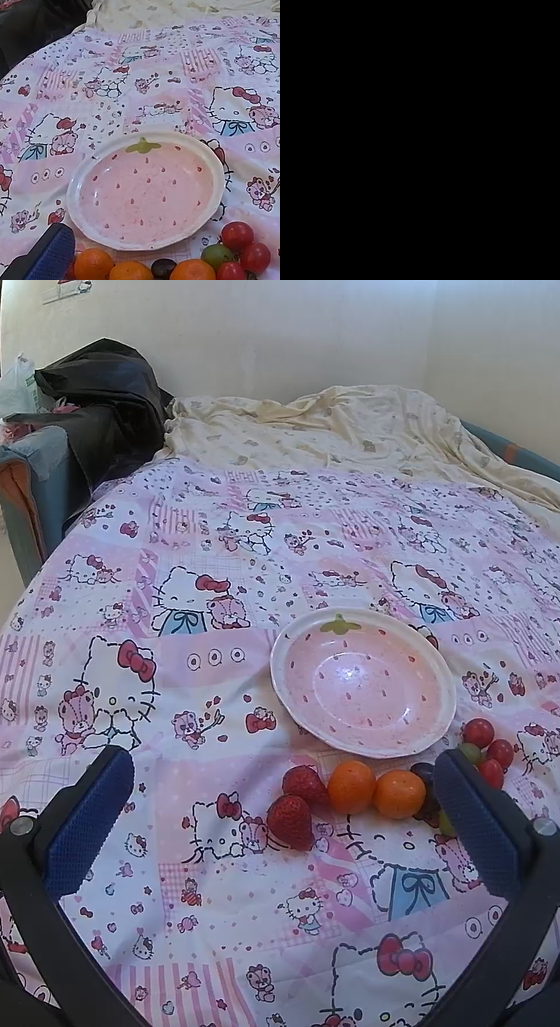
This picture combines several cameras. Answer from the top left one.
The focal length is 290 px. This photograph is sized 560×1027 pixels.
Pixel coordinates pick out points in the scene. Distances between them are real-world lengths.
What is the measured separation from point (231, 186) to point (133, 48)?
1.728 ft

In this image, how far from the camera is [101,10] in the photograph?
1166mm

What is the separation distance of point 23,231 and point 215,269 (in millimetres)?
246

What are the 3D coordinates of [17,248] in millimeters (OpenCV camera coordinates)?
(-153, 128, 311)

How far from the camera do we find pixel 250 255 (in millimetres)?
244

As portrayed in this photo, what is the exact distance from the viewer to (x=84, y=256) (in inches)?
10.92

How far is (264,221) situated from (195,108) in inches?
9.18

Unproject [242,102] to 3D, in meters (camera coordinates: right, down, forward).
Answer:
(0.169, -0.063, 0.455)

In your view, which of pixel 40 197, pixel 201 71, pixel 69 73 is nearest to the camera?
pixel 40 197

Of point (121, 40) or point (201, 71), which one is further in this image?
point (121, 40)

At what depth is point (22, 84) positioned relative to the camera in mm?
597

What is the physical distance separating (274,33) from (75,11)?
0.871 metres

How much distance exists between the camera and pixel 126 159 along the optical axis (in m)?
0.424

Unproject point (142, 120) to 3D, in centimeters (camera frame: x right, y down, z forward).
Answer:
(0.4, -3.3, 47.2)

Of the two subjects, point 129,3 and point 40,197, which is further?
point 129,3

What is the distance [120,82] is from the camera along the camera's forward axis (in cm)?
60.9

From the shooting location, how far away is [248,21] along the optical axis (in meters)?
0.814

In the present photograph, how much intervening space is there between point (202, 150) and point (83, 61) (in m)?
0.474

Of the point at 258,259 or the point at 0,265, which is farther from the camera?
the point at 0,265

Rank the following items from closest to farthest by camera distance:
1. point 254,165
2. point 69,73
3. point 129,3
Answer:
point 254,165
point 69,73
point 129,3

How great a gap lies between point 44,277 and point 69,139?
0.386m

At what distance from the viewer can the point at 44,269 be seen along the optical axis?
91 millimetres

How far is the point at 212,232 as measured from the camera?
30.0cm
